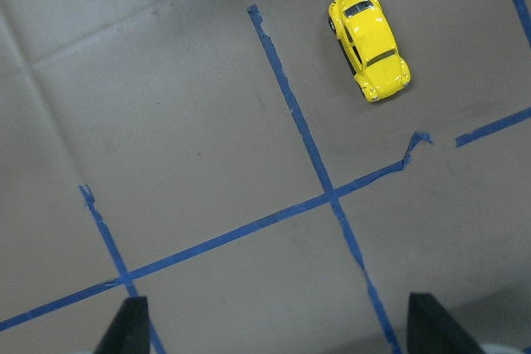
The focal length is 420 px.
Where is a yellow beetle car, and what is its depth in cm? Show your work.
Location: (357, 21)
Endpoints: (344, 55), (392, 32)
Size in pixels = √((392 − 344)² + (55 − 32)²) = 53 px
Actual size ≈ 4.4 cm
Distance = focal length × actual size / size in pixels = 420 × 4.4 / 53 = 34.9 cm
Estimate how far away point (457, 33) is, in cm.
39.5
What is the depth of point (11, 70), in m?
0.41
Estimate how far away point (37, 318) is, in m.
0.42
